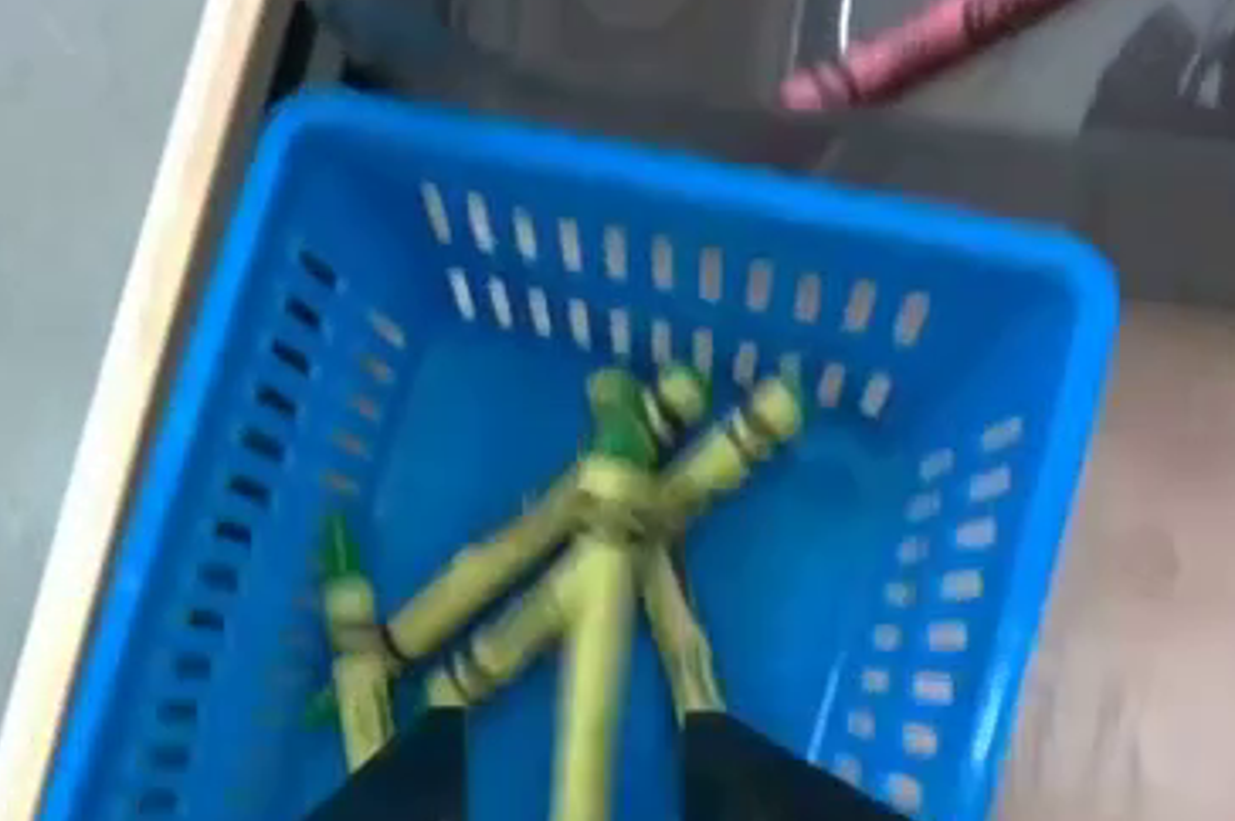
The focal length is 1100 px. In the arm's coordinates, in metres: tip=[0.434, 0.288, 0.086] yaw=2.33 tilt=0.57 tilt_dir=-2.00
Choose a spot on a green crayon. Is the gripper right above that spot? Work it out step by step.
Green crayon: at (351, 602)
Spot straight below the gripper: (651, 759)
Offset right in the picture ≈ -0.047 m
Offset up in the picture ≈ 0.026 m
Picture right, in the arm's axes = (cos(yaw), sin(yaw)) = (cos(2.33), sin(2.33)) = (-0.688, 0.725)
Picture up, in the arm's axes = (-sin(yaw), cos(yaw)) = (-0.725, -0.688)
Move = offset right × picture right + offset up × picture up = -0.047 × (-0.688, 0.725) + 0.026 × (-0.725, -0.688) = (0.013, -0.052) m
Goal = tip + move = (0.434, 0.288) + (0.013, -0.052) = (0.447, 0.236) m
Length of the move = √(0.013² + (-0.052)²) = 0.054 m
Lined up (within 0.02 m)? 0.054 ≥ 0.02, so no
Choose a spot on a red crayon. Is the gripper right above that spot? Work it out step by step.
Red crayon: at (968, 32)
Spot straight below the gripper: (651, 759)
Offset right in the picture ≈ 0.059 m
Offset up in the picture ≈ 0.125 m
Picture right, in the arm's axes = (cos(yaw), sin(yaw)) = (cos(2.33), sin(2.33)) = (-0.688, 0.725)
Picture up, in the arm's axes = (-sin(yaw), cos(yaw)) = (-0.725, -0.688)
Move = offset right × picture right + offset up × picture up = 0.059 × (-0.688, 0.725) + 0.125 × (-0.725, -0.688) = (-0.131, -0.043) m
Goal = tip + move = (0.434, 0.288) + (-0.131, -0.043) = (0.303, 0.245) m
Length of the move = √((-0.131)² + (-0.043)²) = 0.138 m
Lined up (within 0.02 m)? 0.138 ≥ 0.02, so no
